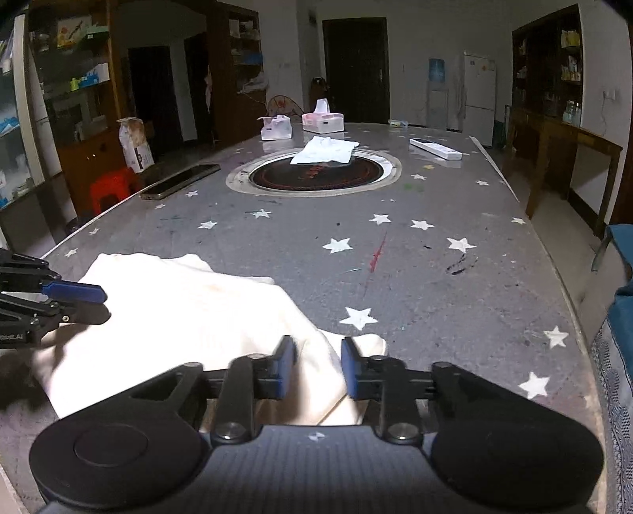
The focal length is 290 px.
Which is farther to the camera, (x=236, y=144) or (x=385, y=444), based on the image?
(x=236, y=144)

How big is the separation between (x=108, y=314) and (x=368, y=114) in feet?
16.249

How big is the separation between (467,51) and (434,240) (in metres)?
4.685

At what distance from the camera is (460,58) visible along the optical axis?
3.127m

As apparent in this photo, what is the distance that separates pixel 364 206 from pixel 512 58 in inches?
196.51

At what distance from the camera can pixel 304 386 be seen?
0.427 feet

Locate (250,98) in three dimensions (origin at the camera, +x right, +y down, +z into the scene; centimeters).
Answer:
(-92.2, -244.2, 350.3)

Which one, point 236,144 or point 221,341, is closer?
point 221,341

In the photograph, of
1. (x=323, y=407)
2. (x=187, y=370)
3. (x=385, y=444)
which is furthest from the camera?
(x=323, y=407)

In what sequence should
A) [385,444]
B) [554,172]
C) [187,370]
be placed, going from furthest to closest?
[554,172] > [187,370] > [385,444]

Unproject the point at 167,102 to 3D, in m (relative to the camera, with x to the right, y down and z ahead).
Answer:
(-2.474, -2.847, 3.817)

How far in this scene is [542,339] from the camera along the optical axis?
0.166m

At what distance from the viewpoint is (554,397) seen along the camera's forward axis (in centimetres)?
12.7

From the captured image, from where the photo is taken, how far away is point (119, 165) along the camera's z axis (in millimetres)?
1809

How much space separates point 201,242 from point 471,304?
275mm

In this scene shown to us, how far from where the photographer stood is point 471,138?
0.770 m

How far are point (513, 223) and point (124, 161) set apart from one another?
2461 millimetres

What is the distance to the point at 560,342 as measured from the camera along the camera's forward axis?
0.526 ft

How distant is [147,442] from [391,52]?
16.763 feet

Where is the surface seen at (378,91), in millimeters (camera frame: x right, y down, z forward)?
(998, -2931, 3996)

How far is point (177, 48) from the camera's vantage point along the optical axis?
11.151 feet

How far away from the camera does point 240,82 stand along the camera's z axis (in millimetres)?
3269

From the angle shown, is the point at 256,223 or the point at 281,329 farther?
the point at 256,223
